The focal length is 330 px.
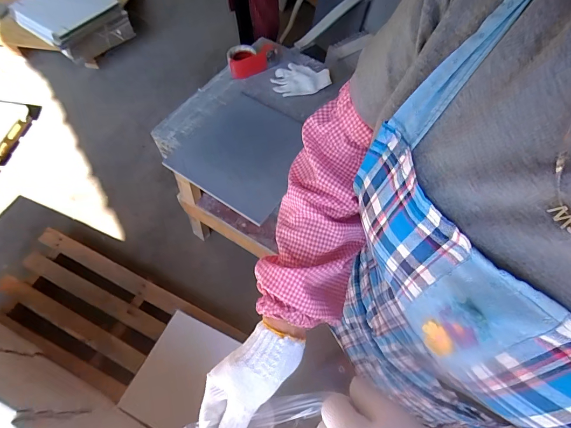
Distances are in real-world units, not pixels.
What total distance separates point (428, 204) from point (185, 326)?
3.621 feet

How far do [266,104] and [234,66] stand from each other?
0.159m

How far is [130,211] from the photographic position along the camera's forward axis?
1.524 meters

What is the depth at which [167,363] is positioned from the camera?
3.621 ft

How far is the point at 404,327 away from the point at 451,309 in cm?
8.9

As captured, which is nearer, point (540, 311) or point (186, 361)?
point (540, 311)

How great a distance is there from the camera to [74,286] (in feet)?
4.131

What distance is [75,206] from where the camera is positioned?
1551 mm

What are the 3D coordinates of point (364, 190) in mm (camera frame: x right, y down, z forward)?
(63, -19, 263)

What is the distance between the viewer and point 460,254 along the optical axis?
201 mm

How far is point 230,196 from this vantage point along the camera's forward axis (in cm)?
79.4

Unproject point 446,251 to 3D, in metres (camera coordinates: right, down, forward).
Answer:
(0.101, 0.023, 0.207)

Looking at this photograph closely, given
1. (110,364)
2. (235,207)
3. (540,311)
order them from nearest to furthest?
(540,311) < (235,207) < (110,364)

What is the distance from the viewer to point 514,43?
16.9cm

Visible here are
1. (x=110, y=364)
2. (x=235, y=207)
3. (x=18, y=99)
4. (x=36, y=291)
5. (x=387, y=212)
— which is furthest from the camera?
(x=18, y=99)

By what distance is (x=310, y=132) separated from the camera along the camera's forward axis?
0.346m

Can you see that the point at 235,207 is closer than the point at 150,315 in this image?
Yes

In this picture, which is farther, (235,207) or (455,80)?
(235,207)

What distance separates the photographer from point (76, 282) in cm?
126.7

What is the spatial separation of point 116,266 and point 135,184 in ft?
1.420

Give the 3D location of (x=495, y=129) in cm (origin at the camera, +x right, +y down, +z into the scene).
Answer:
(11.2, -4.5, 17.7)

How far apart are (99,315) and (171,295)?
0.844 ft

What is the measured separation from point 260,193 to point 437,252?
630 millimetres
